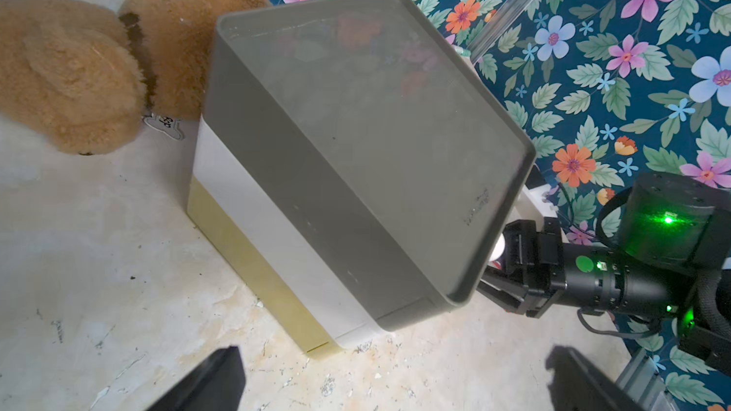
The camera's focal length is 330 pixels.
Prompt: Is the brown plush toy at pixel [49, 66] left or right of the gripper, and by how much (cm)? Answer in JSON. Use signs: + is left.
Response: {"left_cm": 24.1}

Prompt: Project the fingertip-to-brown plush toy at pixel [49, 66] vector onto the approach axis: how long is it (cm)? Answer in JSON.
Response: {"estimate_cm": 17.0}

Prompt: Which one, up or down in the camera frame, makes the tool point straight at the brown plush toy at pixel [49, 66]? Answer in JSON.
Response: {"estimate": "up"}

